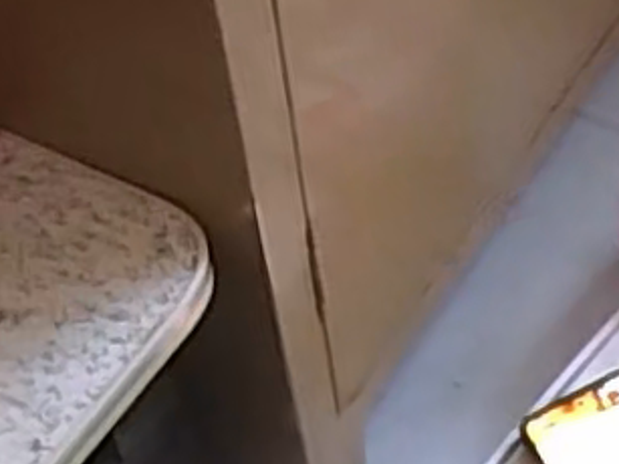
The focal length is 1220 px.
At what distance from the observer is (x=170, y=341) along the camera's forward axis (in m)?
0.49

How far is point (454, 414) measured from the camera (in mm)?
817

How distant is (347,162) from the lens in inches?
32.74

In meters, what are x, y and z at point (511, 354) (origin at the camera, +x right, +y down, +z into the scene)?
(0.140, 0.084, 0.831)

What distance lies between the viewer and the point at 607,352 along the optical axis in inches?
28.36

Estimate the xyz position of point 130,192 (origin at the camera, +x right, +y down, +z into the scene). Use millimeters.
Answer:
(-76, -17, 533)

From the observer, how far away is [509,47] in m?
0.98

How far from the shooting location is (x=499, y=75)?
0.98 metres

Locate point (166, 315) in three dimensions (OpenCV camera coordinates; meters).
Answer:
(-0.056, 0.033, 0.490)

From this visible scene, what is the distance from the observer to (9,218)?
53.3 centimetres

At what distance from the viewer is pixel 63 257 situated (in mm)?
514

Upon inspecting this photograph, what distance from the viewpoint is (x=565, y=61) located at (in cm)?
97.1
